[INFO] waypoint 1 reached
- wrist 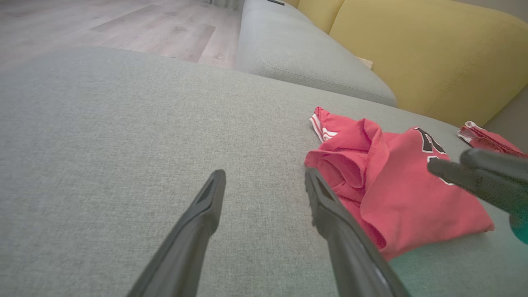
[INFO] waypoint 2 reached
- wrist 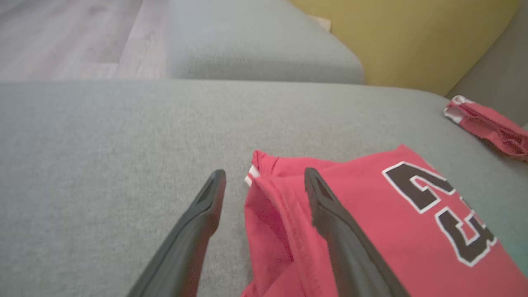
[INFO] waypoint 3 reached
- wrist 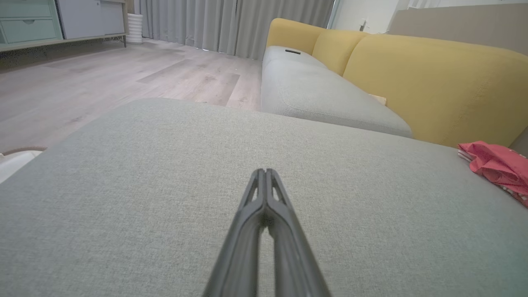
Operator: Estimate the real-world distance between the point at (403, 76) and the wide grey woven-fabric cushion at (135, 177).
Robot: Roughly 45.8 in in a straight line.
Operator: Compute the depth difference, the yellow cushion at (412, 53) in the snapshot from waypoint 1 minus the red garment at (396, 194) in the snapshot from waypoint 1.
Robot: About 22.0 in further away.
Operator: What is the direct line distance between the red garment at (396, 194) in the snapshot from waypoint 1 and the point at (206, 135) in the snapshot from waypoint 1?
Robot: Looks like 7.9 in.
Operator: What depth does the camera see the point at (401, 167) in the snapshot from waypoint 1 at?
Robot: About 8.4 in.
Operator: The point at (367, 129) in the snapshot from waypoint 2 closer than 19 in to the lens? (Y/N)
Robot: Y
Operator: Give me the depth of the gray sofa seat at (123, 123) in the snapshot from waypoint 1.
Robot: Its depth is about 8.2 in.
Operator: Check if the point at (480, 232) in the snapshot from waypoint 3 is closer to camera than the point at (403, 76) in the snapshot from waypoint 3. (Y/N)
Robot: Y
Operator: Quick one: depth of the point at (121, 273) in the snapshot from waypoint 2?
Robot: Somewhere near 4.6 in.
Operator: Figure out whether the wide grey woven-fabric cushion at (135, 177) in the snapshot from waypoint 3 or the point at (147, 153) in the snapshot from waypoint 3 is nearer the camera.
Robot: The closer one is the wide grey woven-fabric cushion at (135, 177) in the snapshot from waypoint 3.
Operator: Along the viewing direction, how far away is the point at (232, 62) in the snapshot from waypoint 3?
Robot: The camera is 116.4 in from the point at (232, 62) in the snapshot from waypoint 3.
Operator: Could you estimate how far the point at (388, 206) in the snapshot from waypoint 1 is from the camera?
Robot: The depth is 7.0 in.
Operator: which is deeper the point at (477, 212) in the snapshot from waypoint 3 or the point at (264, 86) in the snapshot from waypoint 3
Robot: I think the point at (264, 86) in the snapshot from waypoint 3.
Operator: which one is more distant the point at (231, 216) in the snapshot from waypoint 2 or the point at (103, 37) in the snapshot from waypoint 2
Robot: The more distant is the point at (103, 37) in the snapshot from waypoint 2.
